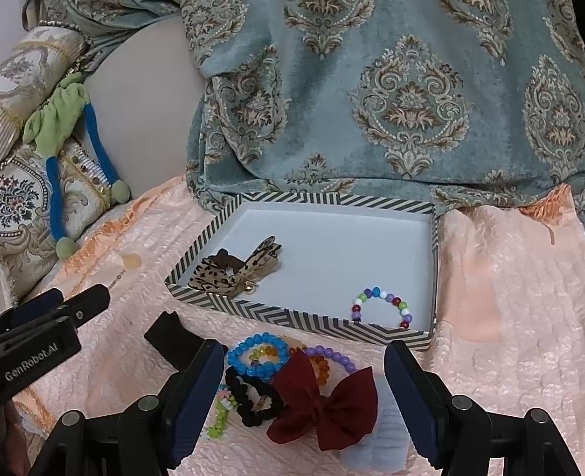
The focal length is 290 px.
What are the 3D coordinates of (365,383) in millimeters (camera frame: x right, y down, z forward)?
(49, 98, 173)

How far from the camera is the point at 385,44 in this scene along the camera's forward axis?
414mm

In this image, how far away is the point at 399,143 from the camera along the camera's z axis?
1.510 feet

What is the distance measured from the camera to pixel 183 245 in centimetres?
45.8

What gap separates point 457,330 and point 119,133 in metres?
0.943

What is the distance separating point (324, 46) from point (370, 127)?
0.179 m

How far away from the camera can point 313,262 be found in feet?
1.255

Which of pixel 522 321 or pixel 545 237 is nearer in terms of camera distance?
pixel 522 321

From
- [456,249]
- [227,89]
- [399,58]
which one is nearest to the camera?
[456,249]

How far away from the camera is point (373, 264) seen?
35.8 centimetres

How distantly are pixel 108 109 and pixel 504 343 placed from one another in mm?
1050

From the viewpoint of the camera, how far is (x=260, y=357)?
27.9 centimetres

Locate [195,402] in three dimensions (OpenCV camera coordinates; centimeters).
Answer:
(-3.1, 5.0, 7.5)

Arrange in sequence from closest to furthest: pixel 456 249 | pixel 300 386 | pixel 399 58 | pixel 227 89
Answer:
pixel 300 386 → pixel 456 249 → pixel 399 58 → pixel 227 89

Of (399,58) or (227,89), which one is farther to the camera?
(227,89)

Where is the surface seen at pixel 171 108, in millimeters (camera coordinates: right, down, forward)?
(-305, -336, 633)

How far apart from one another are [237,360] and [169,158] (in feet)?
2.067

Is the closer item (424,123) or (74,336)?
(74,336)

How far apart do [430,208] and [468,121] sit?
18.5 centimetres

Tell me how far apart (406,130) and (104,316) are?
0.559 meters

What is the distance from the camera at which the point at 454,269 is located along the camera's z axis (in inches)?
11.76

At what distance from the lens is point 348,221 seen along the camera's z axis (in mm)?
440

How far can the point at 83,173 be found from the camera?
0.714 meters
